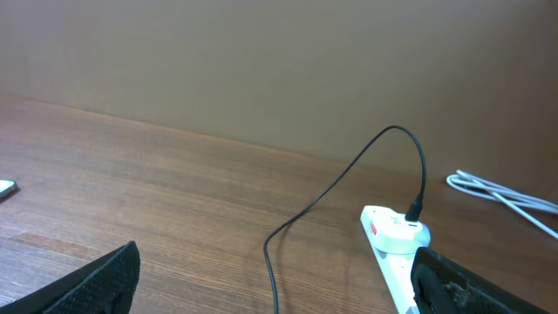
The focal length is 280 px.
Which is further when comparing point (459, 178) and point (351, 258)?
point (459, 178)

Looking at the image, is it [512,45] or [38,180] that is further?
[512,45]

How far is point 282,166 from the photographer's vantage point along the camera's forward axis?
56.5cm

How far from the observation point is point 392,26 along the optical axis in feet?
1.68

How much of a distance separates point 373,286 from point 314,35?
437 millimetres

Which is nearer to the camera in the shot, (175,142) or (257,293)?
(257,293)

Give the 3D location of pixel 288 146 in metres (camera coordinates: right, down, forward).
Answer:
(0.026, -0.020, 0.637)

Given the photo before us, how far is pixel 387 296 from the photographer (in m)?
0.31

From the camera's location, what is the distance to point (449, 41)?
0.51 m

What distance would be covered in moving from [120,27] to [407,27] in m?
0.56

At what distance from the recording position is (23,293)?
257mm

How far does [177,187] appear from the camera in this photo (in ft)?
1.46

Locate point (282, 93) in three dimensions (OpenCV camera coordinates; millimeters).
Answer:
(12, -130, 590)

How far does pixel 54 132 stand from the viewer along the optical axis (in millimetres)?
546

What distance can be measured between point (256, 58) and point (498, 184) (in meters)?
0.58

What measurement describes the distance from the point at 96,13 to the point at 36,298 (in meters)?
0.69

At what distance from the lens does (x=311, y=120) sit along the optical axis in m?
0.60
